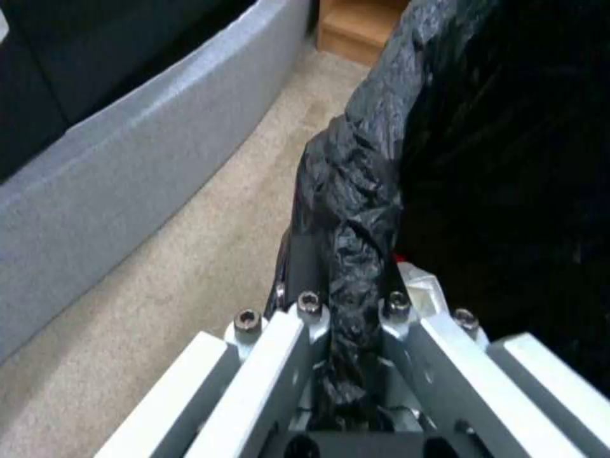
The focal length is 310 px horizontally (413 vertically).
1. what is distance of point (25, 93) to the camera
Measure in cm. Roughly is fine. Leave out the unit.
35
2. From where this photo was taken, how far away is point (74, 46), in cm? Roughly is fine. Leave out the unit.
38
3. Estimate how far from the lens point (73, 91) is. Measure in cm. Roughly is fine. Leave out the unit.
40
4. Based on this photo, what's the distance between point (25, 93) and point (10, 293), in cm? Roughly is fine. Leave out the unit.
20
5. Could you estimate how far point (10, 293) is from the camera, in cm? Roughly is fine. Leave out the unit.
40
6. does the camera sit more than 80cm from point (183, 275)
No.
